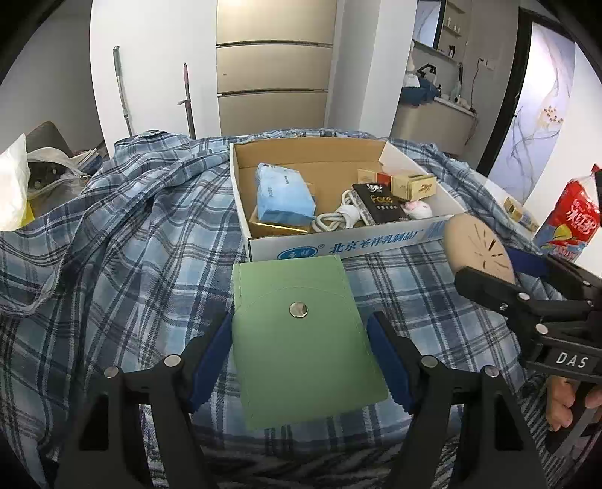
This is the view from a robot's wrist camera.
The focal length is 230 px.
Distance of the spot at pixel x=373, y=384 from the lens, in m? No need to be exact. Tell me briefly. Looking through the camera, the spot at pixel x=373, y=384 is about 0.10 m away.
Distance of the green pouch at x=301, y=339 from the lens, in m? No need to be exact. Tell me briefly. Looking through the camera, the green pouch at x=301, y=339 is about 0.11 m away.
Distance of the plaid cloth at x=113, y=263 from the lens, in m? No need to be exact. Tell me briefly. Looking through the camera, the plaid cloth at x=113, y=263 is about 0.17 m away.
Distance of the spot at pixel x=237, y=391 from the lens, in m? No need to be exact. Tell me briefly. Looking through the camera, the spot at pixel x=237, y=391 is about 0.12 m away.
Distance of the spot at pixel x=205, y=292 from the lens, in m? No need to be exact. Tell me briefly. Looking through the camera, the spot at pixel x=205, y=292 is about 0.17 m away.
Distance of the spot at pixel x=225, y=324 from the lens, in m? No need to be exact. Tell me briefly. Looking through the camera, the spot at pixel x=225, y=324 is about 0.10 m away.
